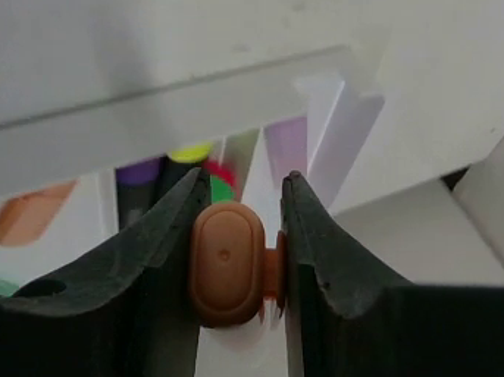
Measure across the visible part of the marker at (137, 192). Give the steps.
Physical size ≈ 2.2 cm
Edges: (116, 194), (154, 192)
Size in pixels = √((154 - 116)² + (194 - 192)²) = 38 px
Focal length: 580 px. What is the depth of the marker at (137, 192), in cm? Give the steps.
Depth = focal length · physical size / size in pixels = 580 · 2.2 / 38 = 33.6 cm
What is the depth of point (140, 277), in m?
0.079
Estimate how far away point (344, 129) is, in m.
0.382
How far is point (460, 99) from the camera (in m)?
0.473
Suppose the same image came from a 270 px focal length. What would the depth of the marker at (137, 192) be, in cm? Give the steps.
Depth = focal length · physical size / size in pixels = 270 · 2.2 / 38 = 15.6 cm
